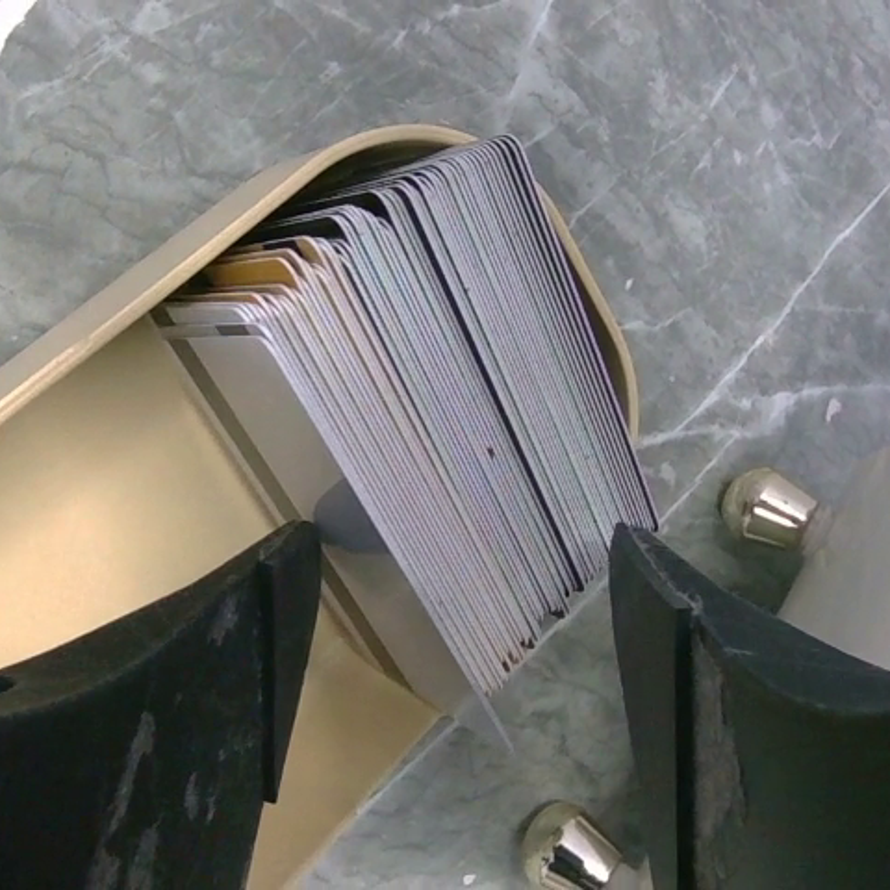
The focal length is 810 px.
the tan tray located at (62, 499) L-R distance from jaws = 0.078 m left
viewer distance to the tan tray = 0.155 m
